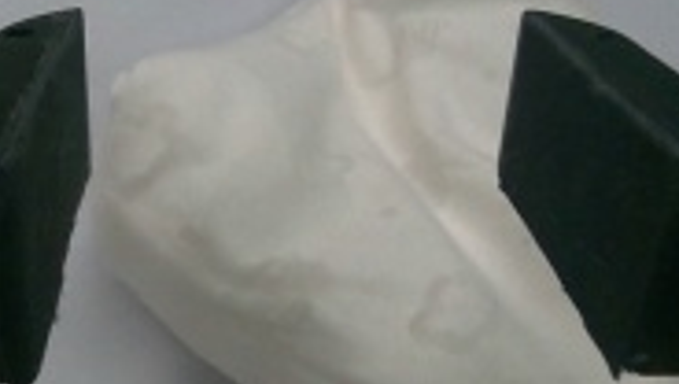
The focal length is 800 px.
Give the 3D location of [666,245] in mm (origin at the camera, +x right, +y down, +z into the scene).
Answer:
(33, 5, 86)

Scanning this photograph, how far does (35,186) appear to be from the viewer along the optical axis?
0.08 metres

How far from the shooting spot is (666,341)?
0.300ft

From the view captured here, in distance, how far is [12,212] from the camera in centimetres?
7.7

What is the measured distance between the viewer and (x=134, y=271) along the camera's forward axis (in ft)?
0.56

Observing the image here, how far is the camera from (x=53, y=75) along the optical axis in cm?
9.1

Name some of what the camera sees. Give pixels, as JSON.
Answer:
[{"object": "fabric", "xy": [389, 260]}]

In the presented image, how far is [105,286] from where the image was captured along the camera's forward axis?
18.0 centimetres

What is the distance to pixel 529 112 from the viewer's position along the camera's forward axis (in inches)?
4.41

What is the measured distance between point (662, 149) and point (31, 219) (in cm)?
6.6

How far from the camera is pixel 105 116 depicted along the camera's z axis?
7.85 inches

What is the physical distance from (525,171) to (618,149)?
0.02 metres

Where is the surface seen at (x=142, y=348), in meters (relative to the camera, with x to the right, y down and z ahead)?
(-0.044, 0.035, 0.176)
